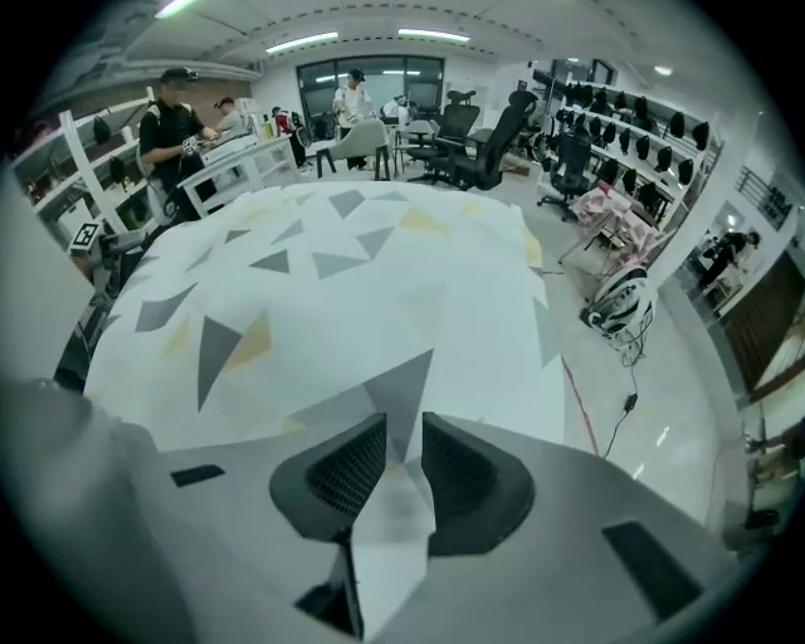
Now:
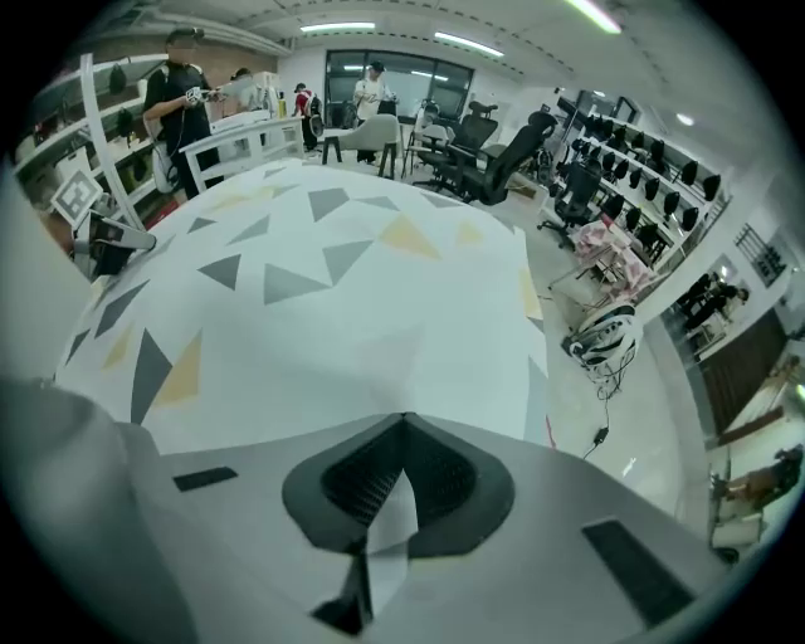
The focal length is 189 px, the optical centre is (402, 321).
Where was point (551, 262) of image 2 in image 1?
[557, 236]
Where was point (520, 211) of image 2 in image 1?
[517, 191]
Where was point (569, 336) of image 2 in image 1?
[586, 307]
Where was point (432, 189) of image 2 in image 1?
[427, 183]
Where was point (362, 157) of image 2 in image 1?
[353, 164]
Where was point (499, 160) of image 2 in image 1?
[489, 144]
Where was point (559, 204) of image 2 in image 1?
[554, 177]
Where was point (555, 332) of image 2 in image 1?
[572, 305]
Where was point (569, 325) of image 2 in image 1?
[584, 296]
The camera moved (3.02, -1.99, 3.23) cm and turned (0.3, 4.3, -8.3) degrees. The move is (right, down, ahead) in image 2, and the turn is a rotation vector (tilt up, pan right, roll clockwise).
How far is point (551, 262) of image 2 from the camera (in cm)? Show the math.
In image 1: (557, 236)
Lens distortion: too large to triangulate
Estimated depth ≈ 160.1 cm
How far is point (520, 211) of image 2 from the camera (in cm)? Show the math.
In image 1: (517, 191)
Lens distortion: too large to triangulate
Estimated depth ≈ 229.4 cm
